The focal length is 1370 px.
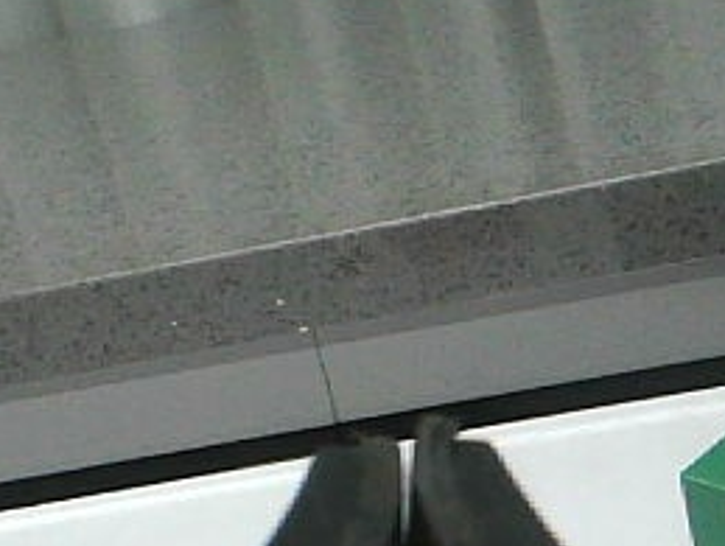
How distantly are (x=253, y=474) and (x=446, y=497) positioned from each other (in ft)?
1.60

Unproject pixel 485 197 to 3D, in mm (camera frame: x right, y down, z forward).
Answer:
(49, -30, 543)

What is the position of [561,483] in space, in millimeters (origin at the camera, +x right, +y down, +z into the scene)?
(76, 80, 524)

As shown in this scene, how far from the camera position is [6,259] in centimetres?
61.6

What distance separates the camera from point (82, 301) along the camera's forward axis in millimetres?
566

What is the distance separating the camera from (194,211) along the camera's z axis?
24.32 inches

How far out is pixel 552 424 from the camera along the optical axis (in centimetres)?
56.7

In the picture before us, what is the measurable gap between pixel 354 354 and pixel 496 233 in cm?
8.4

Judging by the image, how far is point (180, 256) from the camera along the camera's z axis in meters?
0.56

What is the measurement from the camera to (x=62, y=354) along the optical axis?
22.72 inches

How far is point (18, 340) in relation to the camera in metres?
0.58

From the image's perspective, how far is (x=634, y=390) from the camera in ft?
1.88

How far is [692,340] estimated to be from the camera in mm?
564

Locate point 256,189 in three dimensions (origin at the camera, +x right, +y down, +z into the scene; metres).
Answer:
(-0.049, -0.039, 0.628)

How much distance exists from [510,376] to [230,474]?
0.13 metres
